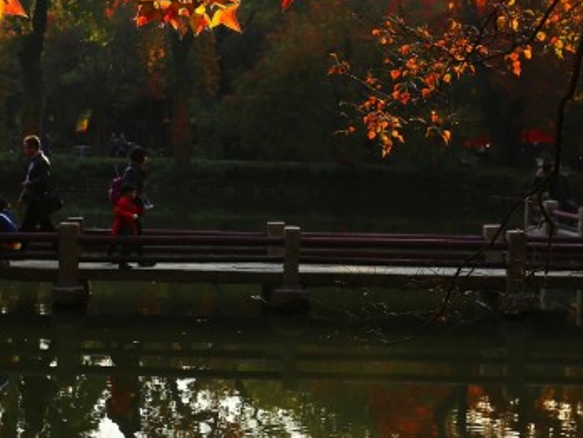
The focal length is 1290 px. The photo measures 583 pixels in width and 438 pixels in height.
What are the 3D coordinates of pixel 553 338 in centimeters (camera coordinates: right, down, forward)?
(352, 160, 1794)

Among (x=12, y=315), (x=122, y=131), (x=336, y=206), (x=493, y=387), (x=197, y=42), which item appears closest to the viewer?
(x=493, y=387)

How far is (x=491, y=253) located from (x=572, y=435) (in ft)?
18.9

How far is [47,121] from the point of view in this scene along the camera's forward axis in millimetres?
65530

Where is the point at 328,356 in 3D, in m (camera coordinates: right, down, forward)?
(0.44, 1.70, 16.22)

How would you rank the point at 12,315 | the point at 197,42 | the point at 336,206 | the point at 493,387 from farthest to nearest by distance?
the point at 197,42
the point at 336,206
the point at 12,315
the point at 493,387

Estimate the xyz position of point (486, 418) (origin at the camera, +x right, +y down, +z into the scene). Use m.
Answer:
(1.96, 2.01, 13.44)

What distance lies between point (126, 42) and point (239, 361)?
41944mm

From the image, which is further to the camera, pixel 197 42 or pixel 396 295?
pixel 197 42

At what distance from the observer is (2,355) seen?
15754mm

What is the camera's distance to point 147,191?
46618 mm

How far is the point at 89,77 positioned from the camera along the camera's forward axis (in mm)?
58108

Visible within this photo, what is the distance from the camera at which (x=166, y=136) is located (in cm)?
6118

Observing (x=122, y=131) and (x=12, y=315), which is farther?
(x=122, y=131)

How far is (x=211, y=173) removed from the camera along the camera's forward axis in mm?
48312

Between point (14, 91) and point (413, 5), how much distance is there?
75.4 ft

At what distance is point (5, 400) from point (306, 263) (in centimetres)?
670

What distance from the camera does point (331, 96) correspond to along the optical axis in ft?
149

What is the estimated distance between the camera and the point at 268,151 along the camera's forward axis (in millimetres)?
47765

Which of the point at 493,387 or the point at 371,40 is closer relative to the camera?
the point at 493,387

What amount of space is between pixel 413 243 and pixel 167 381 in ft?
18.3

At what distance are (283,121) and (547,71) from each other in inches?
375

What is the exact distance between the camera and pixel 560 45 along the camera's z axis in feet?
32.5
